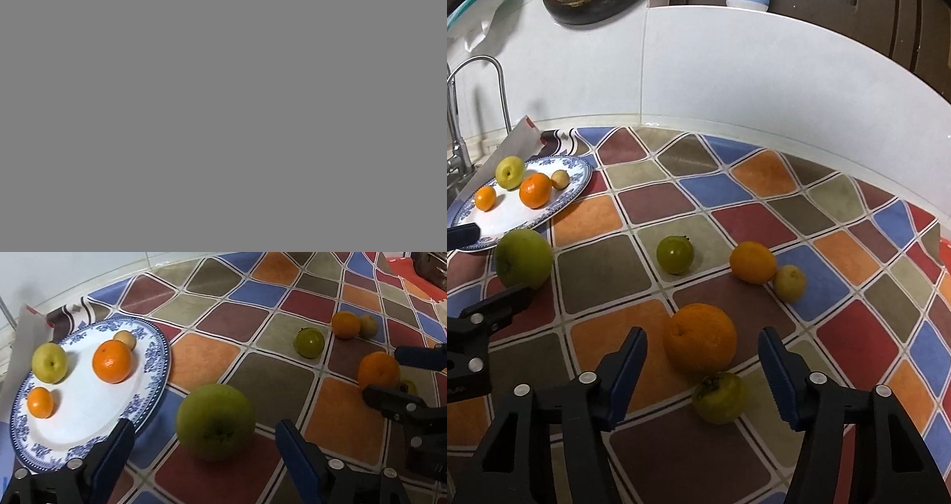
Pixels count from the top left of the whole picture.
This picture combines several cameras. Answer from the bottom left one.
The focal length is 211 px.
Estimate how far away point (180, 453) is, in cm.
14.0
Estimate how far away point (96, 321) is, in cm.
30.4
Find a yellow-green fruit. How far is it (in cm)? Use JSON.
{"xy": [49, 363], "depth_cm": 19.0}
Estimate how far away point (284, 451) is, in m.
0.096
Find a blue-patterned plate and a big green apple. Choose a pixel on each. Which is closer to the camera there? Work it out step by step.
Blue-patterned plate: pixel (152, 396), depth ≈ 16.5 cm
Big green apple: pixel (215, 422), depth ≈ 11.0 cm
Comparison: 11.0 < 16.5
Answer: big green apple
